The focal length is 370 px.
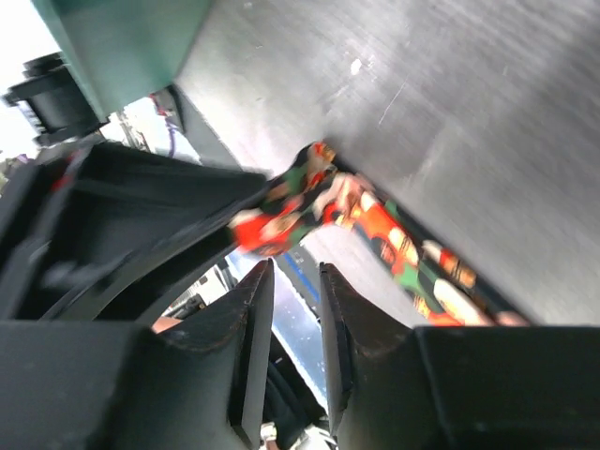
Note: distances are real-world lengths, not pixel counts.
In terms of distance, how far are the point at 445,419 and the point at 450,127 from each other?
10.5 cm

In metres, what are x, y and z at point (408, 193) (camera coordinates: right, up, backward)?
(0.045, 0.013, -0.153)

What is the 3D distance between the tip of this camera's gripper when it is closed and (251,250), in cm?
3.2

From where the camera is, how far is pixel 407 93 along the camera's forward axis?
0.409 ft

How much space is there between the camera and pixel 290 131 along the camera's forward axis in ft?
0.72

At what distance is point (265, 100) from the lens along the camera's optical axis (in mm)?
223

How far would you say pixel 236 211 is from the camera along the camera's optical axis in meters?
0.16

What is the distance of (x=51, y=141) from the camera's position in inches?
15.98

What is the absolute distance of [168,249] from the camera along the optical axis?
152 mm

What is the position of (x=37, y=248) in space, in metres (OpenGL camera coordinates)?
(-0.096, -0.009, -0.132)

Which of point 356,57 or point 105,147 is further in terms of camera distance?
point 105,147

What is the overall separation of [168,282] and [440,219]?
12.5 centimetres

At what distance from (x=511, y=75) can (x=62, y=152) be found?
6.64 inches

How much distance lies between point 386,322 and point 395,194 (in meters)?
0.09

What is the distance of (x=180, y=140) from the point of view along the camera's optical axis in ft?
1.69

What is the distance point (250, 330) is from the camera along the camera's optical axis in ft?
0.29

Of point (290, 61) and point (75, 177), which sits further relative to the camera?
point (290, 61)

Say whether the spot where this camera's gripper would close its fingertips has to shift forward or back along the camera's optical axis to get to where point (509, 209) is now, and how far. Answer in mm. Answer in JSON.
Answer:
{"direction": "back", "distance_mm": 35}

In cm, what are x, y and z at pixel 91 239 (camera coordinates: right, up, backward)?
(-8.7, -0.6, -15.1)

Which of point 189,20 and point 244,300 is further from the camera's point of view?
point 189,20

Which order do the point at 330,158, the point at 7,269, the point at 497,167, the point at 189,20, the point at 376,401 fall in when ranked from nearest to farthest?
the point at 376,401 < the point at 497,167 < the point at 7,269 < the point at 330,158 < the point at 189,20

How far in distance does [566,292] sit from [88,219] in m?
0.18

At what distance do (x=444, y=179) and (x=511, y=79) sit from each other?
0.04 meters

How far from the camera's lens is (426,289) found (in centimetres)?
16.1

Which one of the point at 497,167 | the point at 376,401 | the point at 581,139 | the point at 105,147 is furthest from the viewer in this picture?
the point at 105,147

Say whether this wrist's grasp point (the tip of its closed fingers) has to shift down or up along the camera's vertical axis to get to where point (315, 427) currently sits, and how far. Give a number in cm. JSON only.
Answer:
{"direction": "down", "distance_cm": 49.7}

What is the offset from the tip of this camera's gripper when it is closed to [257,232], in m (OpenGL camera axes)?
(-0.017, 0.015, -0.017)
